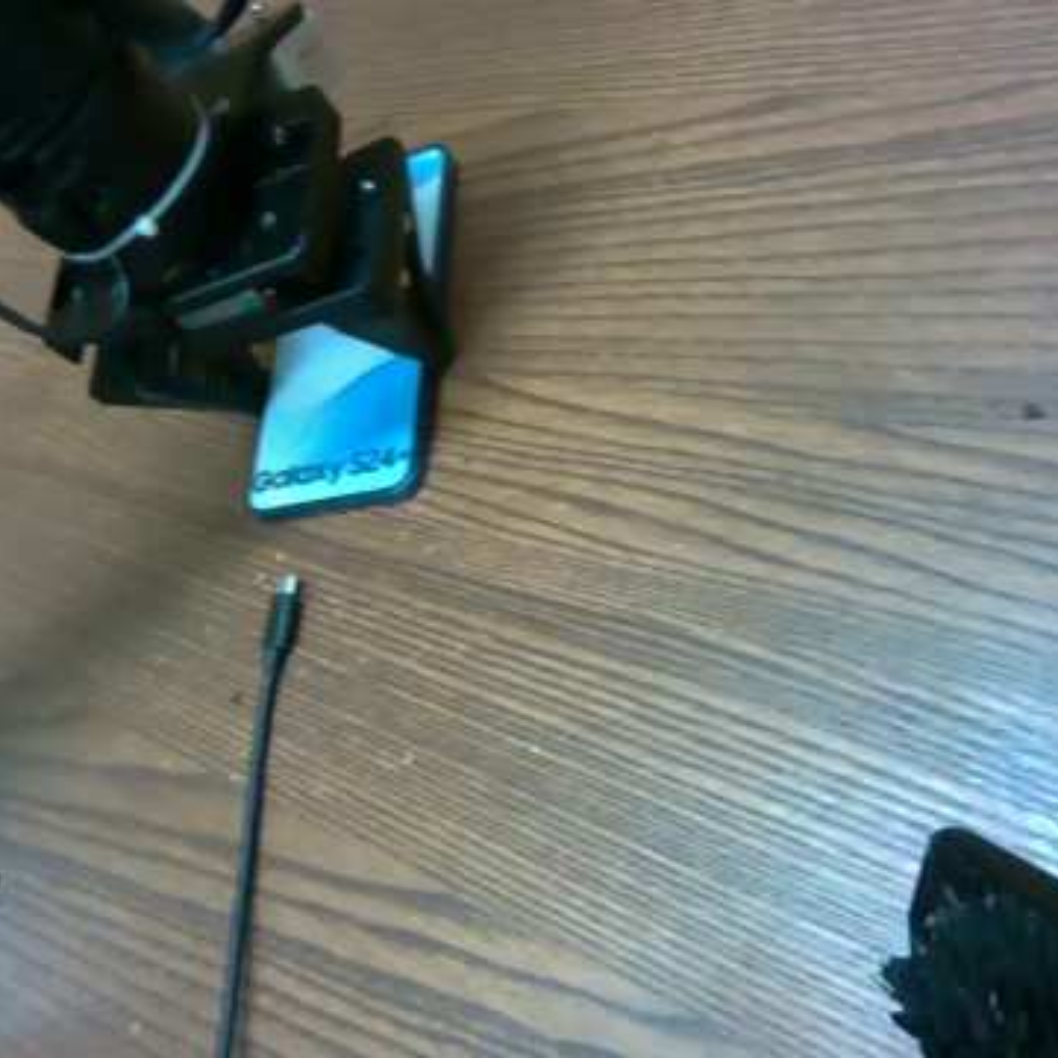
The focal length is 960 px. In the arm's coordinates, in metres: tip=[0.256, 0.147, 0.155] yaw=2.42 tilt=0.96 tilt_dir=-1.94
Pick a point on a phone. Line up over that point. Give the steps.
Phone: pixel (342, 439)
Going straight down, the gripper lands at: (765, 938)
Gap right in the image ≈ -0.127 m
Gap up in the image ≈ 0.170 m
Image right, in the arm's axes = (cos(yaw), sin(yaw)) = (cos(2.42), sin(2.42)) = (-0.751, 0.661)
Image up, in the arm's axes = (-sin(yaw), cos(yaw)) = (-0.661, -0.751)
Move = gap right × image right + gap up × image up = -0.127 × (-0.751, 0.661) + 0.170 × (-0.661, -0.751) = (-0.017, -0.212) m
Goal = tip + move = (0.256, 0.147) + (-0.017, -0.212) = (0.239, -0.065) m
Length of the move = √((-0.017)² + (-0.212)²) = 0.213 m
Lined up to begin with (within 0.02 m)? 0.213 ≥ 0.02, so no
